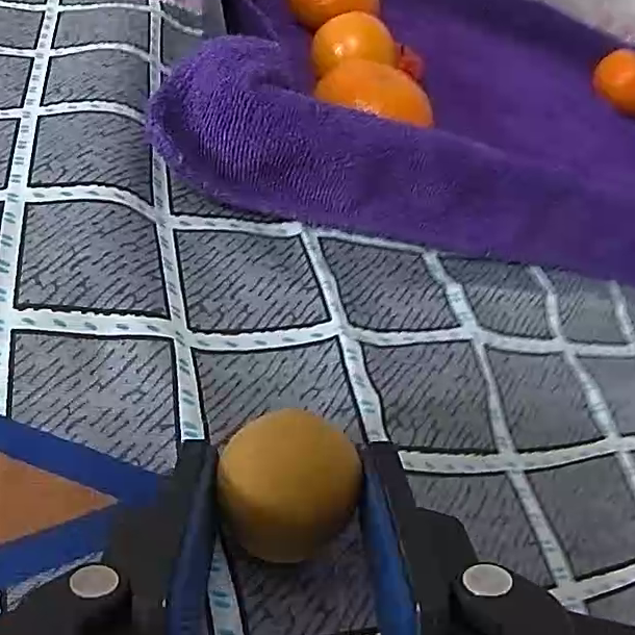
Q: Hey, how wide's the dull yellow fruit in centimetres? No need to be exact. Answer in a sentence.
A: It measures about 3 cm.
